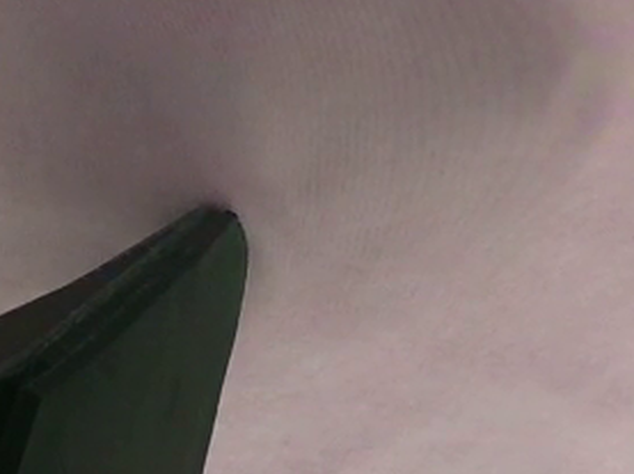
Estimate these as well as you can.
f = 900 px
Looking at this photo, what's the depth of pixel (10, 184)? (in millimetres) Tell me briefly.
Estimated at 144 mm.
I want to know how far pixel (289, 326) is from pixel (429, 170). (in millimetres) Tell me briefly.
Looks like 39 mm.
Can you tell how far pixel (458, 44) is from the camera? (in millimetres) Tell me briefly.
155 mm or so.
